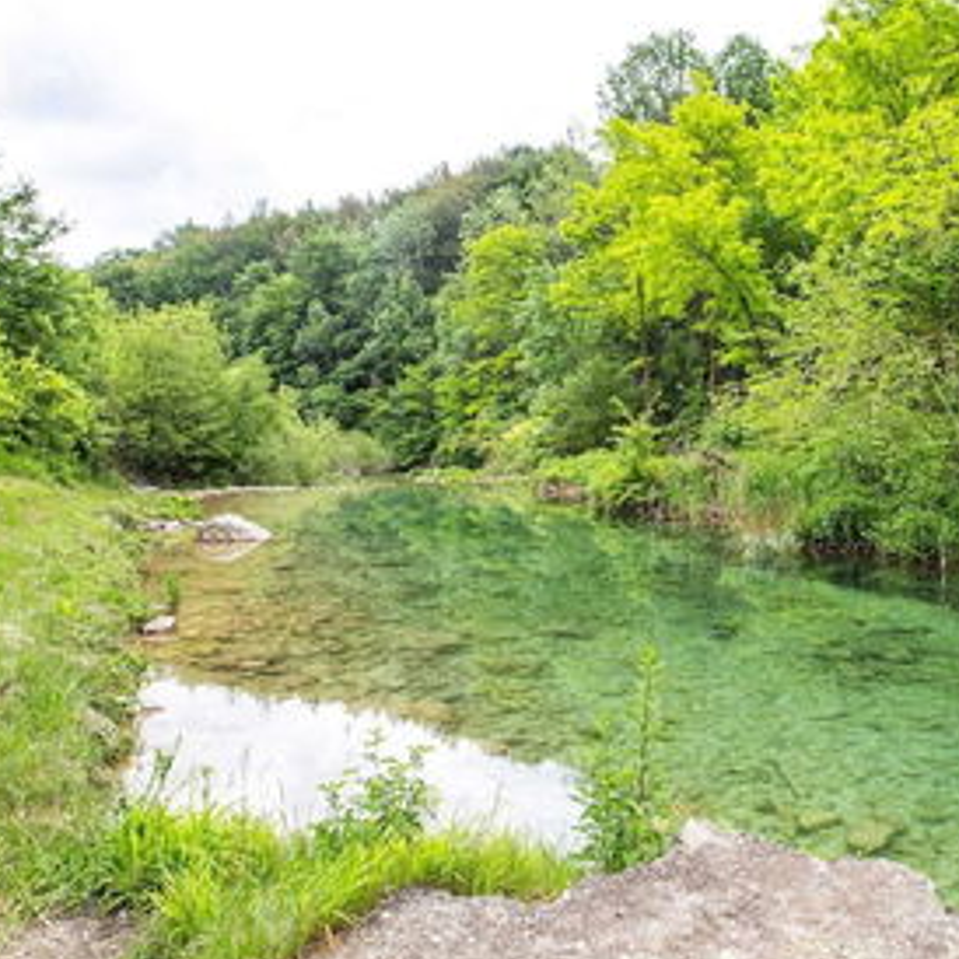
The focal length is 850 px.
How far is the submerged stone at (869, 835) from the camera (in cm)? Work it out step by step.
Edges: (846, 837), (897, 836)
Actual size ≈ 33.2 cm
Size in pixels = sqrt((897 - 846)^2 + (837 - 836)^2) = 51 px
Distance = focal length * actual size / size in pixels = 850 * 33.2 / 51 = 553.3 cm
